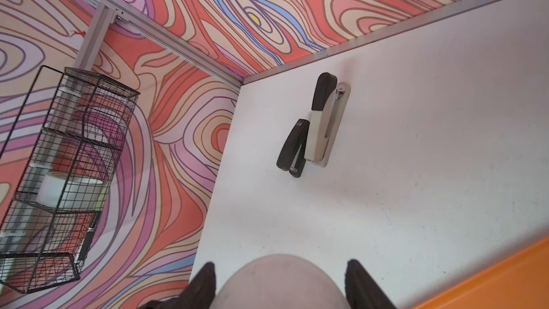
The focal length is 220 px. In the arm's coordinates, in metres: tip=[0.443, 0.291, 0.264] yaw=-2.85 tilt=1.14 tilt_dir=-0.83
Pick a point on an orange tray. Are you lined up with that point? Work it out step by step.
Orange tray: at (524, 274)
Spot straight below the gripper: (432, 276)
Gap right in the picture ≈ 0.078 m
Gap up in the picture ≈ 0.002 m
Picture right, in the arm's axes = (cos(yaw), sin(yaw)) = (cos(-2.85), sin(-2.85)) = (-0.958, -0.287)
Picture up, in the arm's axes = (-sin(yaw), cos(yaw)) = (0.287, -0.958)
Move = gap right × picture right + gap up × picture up = 0.078 × (-0.958, -0.287) + 0.002 × (0.287, -0.958) = (-0.074, -0.024) m
Target = tip + move = (0.443, 0.291) + (-0.074, -0.024) = (0.369, 0.267) m
Length of the move = √((-0.074)² + (-0.024)²) = 0.078 m
Lined up (within 0.02 m)? 0.078 ≥ 0.02, so no
